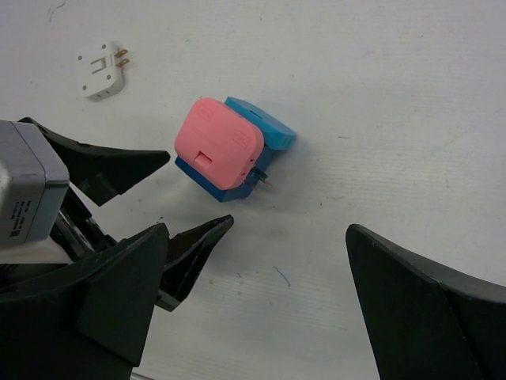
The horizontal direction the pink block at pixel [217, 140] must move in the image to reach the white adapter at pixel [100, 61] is left.
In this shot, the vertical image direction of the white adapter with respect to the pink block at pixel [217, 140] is up.
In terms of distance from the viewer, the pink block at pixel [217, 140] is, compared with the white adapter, closer.
